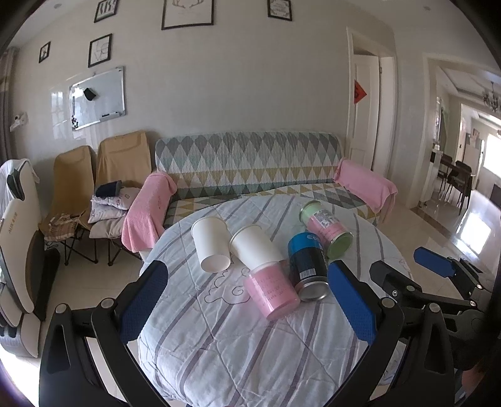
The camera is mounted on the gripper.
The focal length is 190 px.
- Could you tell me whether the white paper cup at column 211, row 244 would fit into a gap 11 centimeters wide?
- yes
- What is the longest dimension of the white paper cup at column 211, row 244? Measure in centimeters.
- about 10.3 centimeters
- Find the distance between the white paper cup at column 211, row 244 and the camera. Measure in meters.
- about 0.318 meters
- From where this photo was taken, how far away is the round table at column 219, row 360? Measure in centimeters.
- about 18.5 centimeters
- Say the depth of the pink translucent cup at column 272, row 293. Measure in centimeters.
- about 23.2 centimeters
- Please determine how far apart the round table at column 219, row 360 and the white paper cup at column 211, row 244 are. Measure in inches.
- about 7.4 inches
